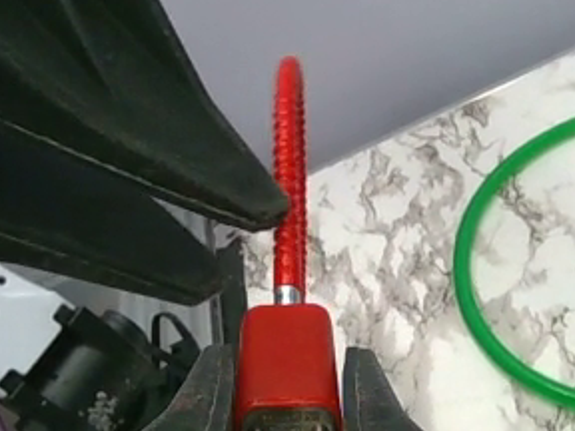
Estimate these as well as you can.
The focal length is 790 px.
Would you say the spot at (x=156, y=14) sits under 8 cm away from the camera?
No

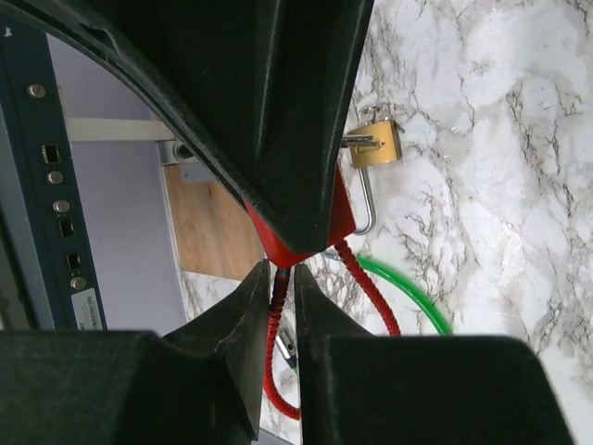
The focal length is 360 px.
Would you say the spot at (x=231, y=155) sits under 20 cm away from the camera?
Yes

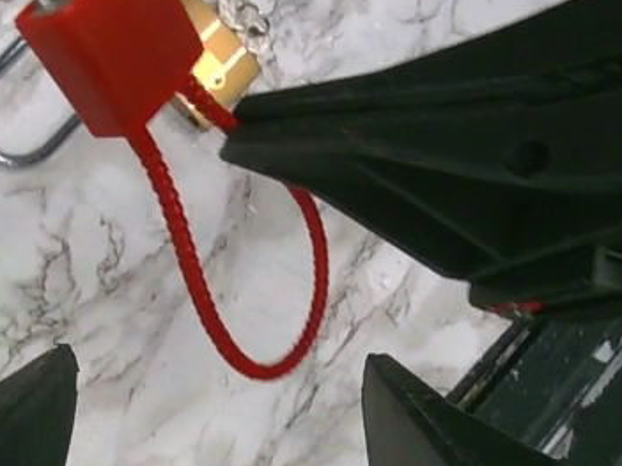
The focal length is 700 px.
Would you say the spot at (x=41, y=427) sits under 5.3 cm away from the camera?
No

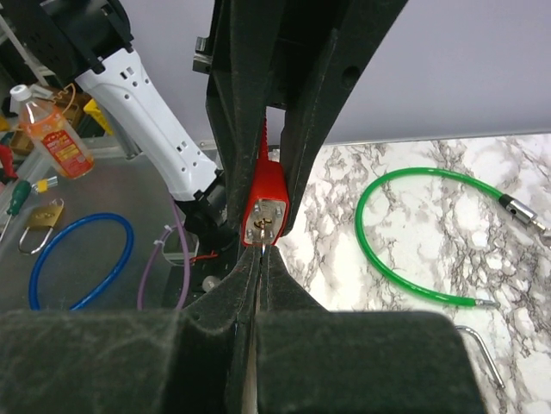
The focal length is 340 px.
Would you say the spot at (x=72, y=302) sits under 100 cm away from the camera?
Yes

